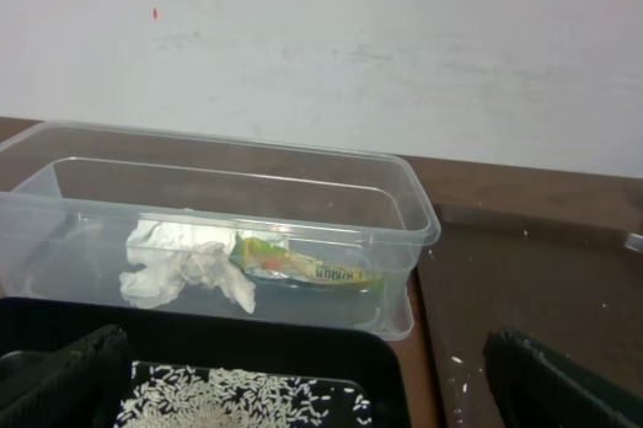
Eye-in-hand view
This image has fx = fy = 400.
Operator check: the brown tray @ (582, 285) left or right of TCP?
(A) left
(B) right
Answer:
B
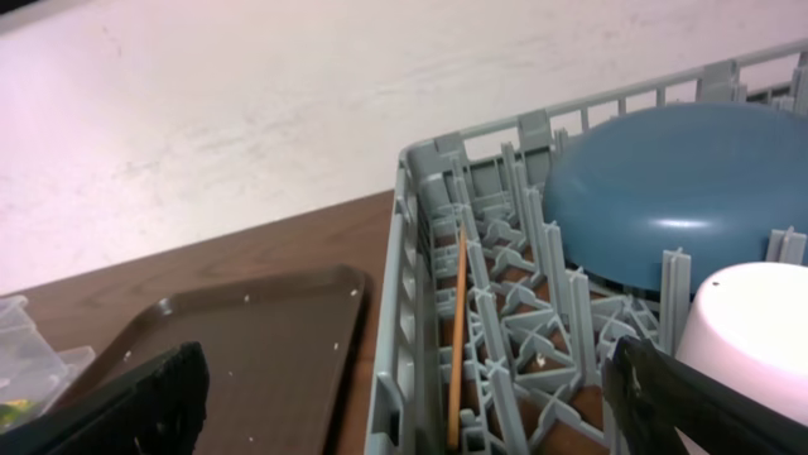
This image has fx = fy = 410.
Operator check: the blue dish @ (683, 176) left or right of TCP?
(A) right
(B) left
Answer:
A
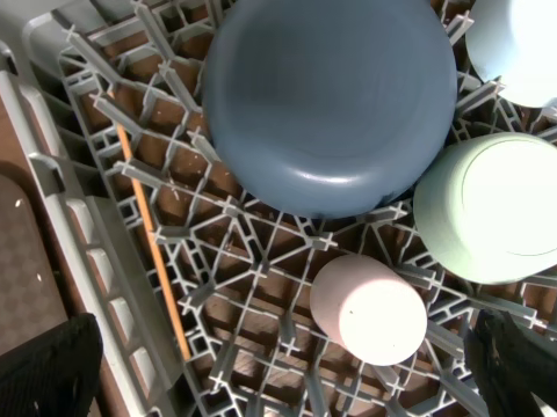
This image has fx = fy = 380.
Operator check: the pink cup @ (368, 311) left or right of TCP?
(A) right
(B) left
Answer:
A
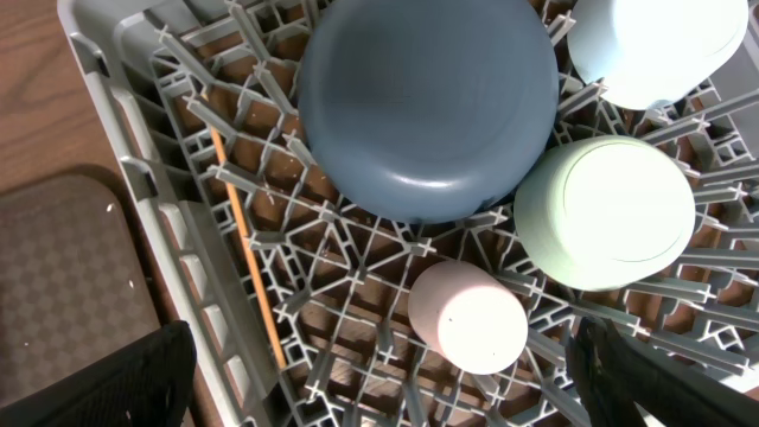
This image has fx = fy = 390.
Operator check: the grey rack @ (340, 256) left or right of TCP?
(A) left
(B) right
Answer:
A
